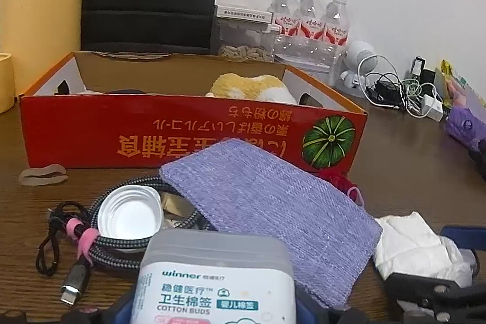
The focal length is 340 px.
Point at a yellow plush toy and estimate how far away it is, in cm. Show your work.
Location: (250, 87)
Endpoints: (212, 83), (288, 90)
Size in pixels = √((288 - 212)² + (90 - 83)²) = 76 px
Actual size ≈ 9.9 cm
Depth = focal length × actual size / size in pixels = 340 × 9.9 / 76 = 44.3 cm
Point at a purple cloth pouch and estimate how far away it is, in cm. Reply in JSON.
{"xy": [269, 209], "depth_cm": 21.9}
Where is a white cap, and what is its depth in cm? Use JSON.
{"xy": [129, 216], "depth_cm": 20.1}
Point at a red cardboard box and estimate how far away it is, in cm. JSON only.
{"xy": [190, 130], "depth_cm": 29.2}
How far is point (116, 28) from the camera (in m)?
0.554
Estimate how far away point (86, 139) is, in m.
0.278
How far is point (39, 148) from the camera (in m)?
0.273
